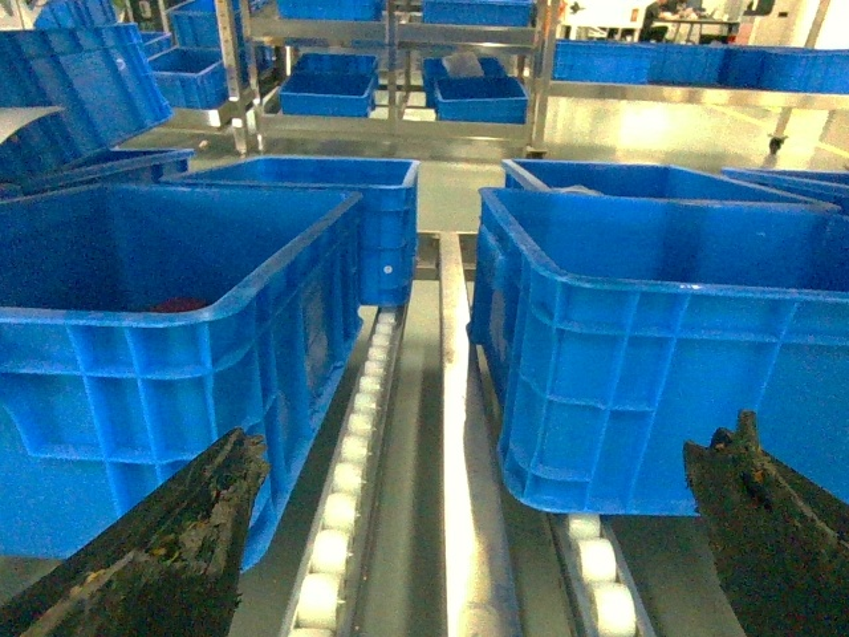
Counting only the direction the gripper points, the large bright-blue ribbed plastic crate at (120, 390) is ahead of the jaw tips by 12.8 centimeters.
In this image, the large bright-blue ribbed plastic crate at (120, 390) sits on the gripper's left.
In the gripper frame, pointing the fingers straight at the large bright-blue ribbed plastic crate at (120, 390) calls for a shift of 15.8 centimeters to the left and 8.2 centimeters down.
